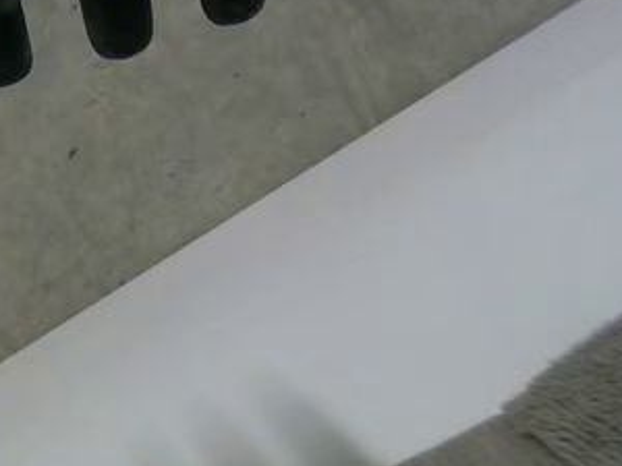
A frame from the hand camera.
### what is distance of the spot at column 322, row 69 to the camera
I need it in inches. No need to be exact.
roughly 25 inches

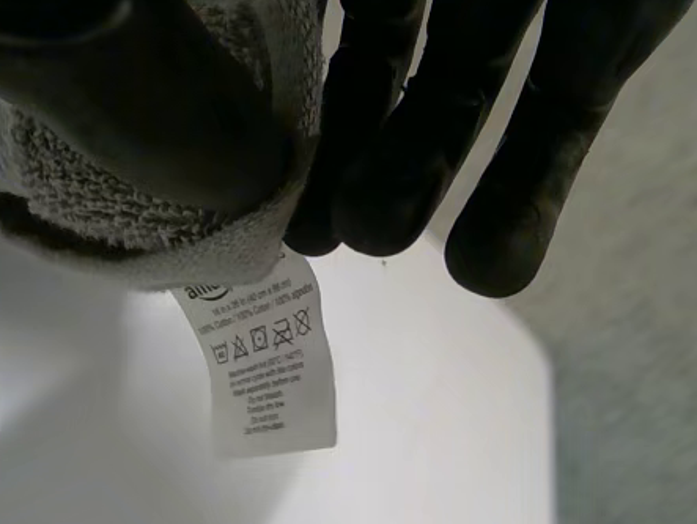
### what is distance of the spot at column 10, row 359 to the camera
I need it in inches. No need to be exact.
roughly 9 inches

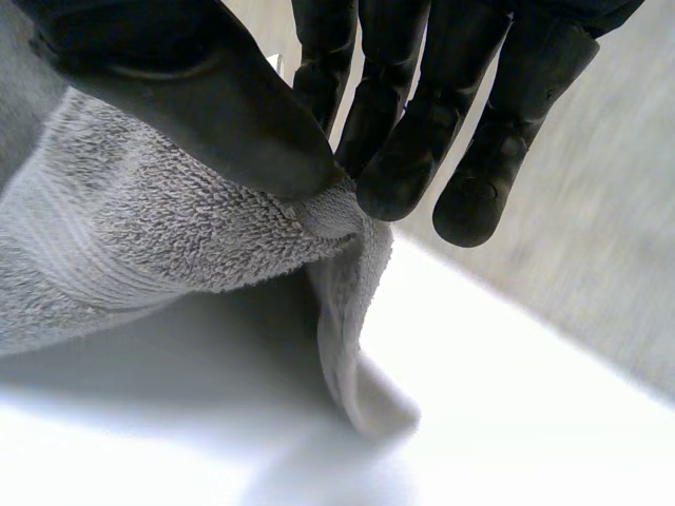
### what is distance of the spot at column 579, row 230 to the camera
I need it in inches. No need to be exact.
roughly 21 inches

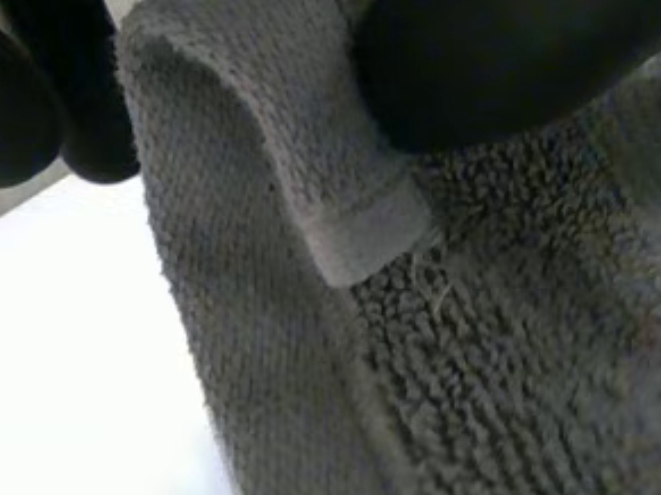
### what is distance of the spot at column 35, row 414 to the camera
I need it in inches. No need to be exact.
roughly 14 inches

